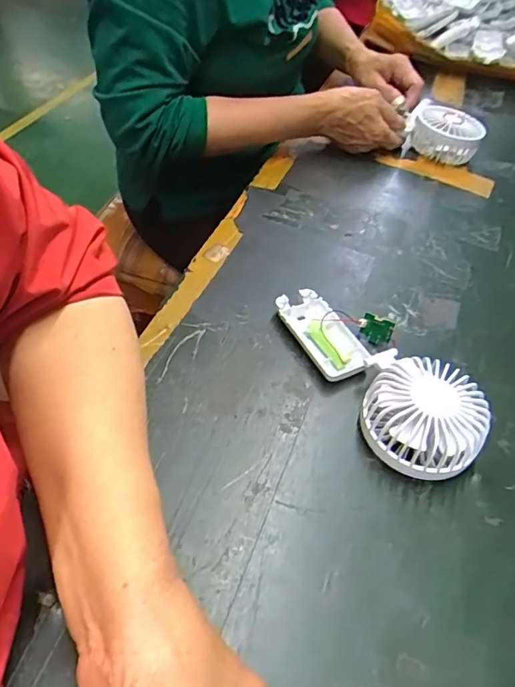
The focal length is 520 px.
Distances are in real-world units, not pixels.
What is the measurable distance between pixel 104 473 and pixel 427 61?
0.830m

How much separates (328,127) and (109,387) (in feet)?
1.492

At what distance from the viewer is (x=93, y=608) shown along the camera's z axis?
0.750ft

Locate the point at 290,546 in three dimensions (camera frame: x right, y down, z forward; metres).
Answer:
(0.021, 0.130, 0.333)

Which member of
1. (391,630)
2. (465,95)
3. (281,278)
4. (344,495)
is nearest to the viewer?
(391,630)

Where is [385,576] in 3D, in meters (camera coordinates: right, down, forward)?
(0.080, 0.146, 0.326)

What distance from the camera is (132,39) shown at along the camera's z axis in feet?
1.699

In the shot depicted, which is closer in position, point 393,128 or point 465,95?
point 393,128

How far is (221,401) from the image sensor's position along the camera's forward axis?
15.61 inches

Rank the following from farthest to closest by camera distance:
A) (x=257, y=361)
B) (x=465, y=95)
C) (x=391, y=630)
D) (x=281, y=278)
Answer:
(x=465, y=95)
(x=281, y=278)
(x=257, y=361)
(x=391, y=630)

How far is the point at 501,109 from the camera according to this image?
779mm

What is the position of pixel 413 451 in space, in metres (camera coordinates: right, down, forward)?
(0.107, 0.074, 0.356)

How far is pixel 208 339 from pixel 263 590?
0.200 metres

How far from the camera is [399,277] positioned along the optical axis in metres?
0.509

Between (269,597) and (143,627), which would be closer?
(143,627)

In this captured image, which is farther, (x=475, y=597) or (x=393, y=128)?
(x=393, y=128)

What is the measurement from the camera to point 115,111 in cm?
56.1

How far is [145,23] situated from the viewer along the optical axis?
0.518 metres

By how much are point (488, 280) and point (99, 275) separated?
1.274 ft

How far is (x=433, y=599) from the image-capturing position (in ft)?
1.054

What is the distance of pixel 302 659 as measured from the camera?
29.1cm

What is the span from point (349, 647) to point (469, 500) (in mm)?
134

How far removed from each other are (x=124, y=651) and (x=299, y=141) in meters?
0.567
